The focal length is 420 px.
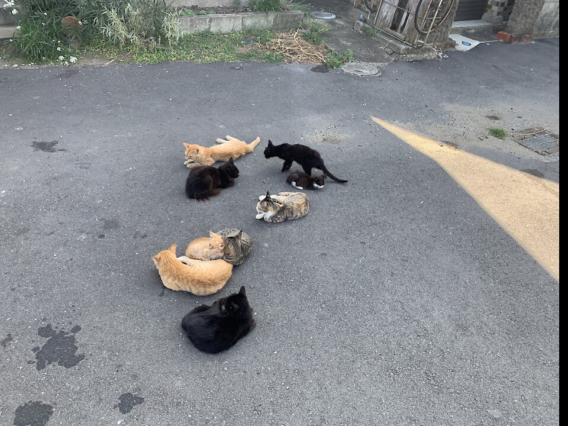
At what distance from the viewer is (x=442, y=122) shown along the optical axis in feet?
26.5

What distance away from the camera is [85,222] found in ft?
16.2

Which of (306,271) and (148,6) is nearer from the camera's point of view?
(306,271)

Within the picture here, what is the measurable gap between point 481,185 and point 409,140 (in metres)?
1.51

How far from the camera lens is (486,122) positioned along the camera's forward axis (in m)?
8.27

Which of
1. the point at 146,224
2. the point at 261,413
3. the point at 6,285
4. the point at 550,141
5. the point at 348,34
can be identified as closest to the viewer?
the point at 261,413

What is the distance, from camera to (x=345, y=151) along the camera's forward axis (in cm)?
684

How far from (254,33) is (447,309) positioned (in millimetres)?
8486

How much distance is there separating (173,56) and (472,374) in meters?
8.19

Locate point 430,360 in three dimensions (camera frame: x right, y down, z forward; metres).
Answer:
(1.37, 1.37, 3.91)

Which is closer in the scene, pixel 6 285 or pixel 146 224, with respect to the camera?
pixel 6 285

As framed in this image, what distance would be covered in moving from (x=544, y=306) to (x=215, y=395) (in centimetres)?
363

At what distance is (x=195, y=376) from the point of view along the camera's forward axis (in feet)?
11.6

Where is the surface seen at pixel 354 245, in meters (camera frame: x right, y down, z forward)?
(0.87, 0.40, 5.11)

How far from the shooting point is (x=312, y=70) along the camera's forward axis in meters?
9.34

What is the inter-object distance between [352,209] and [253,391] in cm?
294

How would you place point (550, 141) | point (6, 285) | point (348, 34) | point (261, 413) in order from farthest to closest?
point (348, 34) > point (550, 141) > point (6, 285) > point (261, 413)

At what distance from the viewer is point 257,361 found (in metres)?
3.70

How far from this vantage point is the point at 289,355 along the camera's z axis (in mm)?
3793

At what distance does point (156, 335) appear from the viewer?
3821mm

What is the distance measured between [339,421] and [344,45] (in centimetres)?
940

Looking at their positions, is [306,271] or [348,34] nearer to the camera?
[306,271]

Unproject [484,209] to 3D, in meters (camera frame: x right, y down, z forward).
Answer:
(2.84, -0.05, 5.93)
